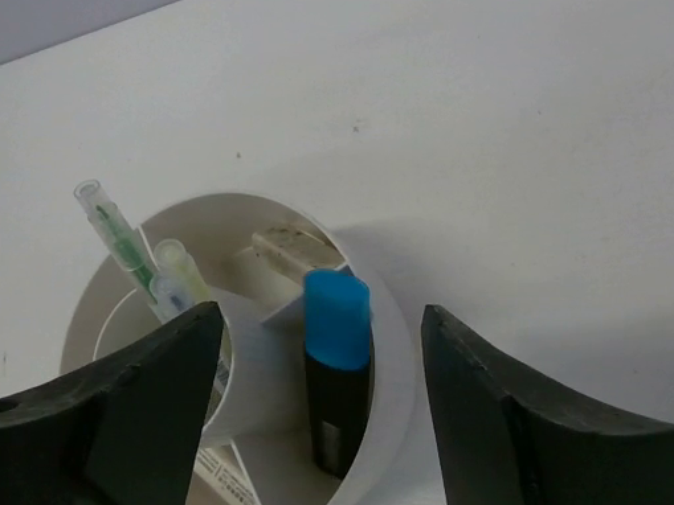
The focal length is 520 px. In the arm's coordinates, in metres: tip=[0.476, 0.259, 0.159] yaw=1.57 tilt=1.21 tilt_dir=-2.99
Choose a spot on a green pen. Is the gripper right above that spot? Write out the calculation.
Green pen: at (122, 241)
Going straight down, the gripper lands at: (366, 337)
Gap right in the picture ≈ -0.064 m
Gap up in the picture ≈ 0.027 m
Picture right, in the arm's axes = (cos(yaw), sin(yaw)) = (cos(1.57), sin(1.57)) = (0.001, 1.000)
Picture up, in the arm's axes = (-sin(yaw), cos(yaw)) = (-1.000, 0.001)
Move = gap right · picture right + gap up · picture up = -0.064 · (0.001, 1.000) + 0.027 · (-1.000, 0.001) = (-0.027, -0.064) m
New position = tip + move = (0.476, 0.259) + (-0.027, -0.064) = (0.449, 0.195) m
Length of the move = √((-0.027)² + (-0.064)²) = 0.069 m
Lined up (within 0.02 m)? 0.069 ≥ 0.02, so no
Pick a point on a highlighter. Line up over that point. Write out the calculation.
Highlighter: at (337, 300)
Going straight down, the gripper lands at: (366, 337)
Gap right in the picture ≈ -0.008 m
Gap up in the picture ≈ 0.013 m
Picture right, in the arm's axes = (cos(yaw), sin(yaw)) = (cos(1.57), sin(1.57)) = (0.001, 1.000)
Picture up, in the arm's axes = (-sin(yaw), cos(yaw)) = (-1.000, 0.001)
Move = gap right · picture right + gap up · picture up = -0.008 · (0.001, 1.000) + 0.013 · (-1.000, 0.001) = (-0.013, -0.008) m
New position = tip + move = (0.476, 0.259) + (-0.013, -0.008) = (0.463, 0.251) m
Length of the move = √((-0.013)² + (-0.008)²) = 0.015 m
Lined up before the move (within 0.02 m)? 0.015 < 0.02, so yes
